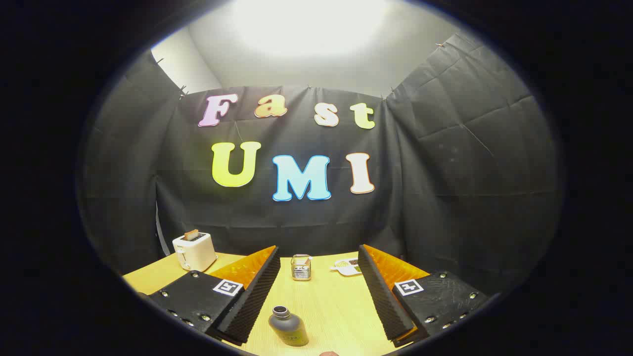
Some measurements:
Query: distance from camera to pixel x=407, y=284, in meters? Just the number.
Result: 0.063
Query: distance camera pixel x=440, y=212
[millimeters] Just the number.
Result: 627
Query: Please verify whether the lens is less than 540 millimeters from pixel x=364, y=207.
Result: Nope.
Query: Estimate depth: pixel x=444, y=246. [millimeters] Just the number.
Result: 547
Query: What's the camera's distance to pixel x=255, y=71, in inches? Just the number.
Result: 54.4
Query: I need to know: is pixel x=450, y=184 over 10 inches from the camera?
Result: Yep.
